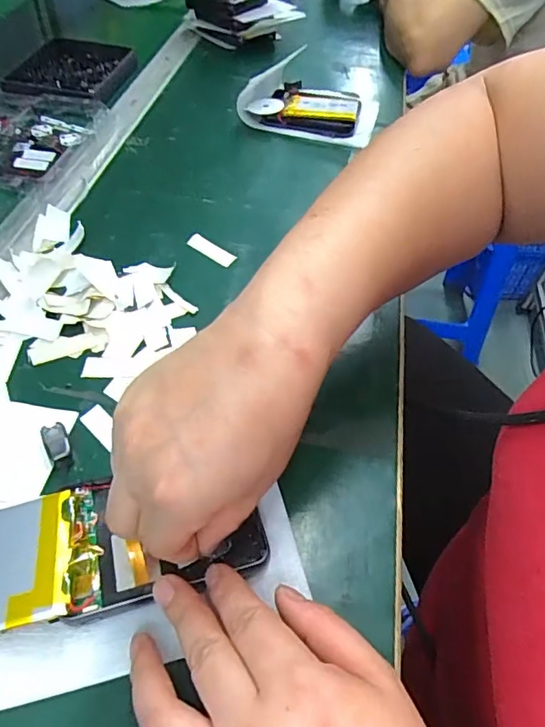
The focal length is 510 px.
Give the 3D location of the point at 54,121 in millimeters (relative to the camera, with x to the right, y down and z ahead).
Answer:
(-235, -260, 549)

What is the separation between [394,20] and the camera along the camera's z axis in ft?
2.350

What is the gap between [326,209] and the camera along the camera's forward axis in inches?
9.89

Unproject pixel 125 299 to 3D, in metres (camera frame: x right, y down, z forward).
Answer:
(-0.111, -0.048, 0.386)

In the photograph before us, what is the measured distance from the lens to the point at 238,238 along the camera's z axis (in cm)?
44.8

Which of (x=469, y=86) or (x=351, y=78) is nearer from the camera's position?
(x=469, y=86)

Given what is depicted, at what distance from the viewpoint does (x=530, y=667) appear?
0.187 meters

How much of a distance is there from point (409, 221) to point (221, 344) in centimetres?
11.6

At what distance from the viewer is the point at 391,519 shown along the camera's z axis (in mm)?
295

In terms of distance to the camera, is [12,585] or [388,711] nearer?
[388,711]

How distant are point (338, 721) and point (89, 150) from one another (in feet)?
1.745

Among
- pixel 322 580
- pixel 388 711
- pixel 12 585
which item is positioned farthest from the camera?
pixel 322 580

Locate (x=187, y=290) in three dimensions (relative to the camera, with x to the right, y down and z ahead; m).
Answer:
(-0.066, -0.057, 0.396)

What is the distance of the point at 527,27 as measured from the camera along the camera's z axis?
0.728m

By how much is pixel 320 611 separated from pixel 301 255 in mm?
163

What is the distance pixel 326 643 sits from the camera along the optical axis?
219 millimetres

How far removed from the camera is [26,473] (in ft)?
0.973

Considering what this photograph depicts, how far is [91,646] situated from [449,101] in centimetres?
33.8

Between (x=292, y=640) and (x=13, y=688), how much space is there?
13.4cm

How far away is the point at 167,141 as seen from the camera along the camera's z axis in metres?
0.554

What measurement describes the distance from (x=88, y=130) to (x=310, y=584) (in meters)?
0.506

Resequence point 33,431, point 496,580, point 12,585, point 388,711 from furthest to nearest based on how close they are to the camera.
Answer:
1. point 33,431
2. point 12,585
3. point 496,580
4. point 388,711

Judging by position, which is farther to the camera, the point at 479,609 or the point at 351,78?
the point at 351,78
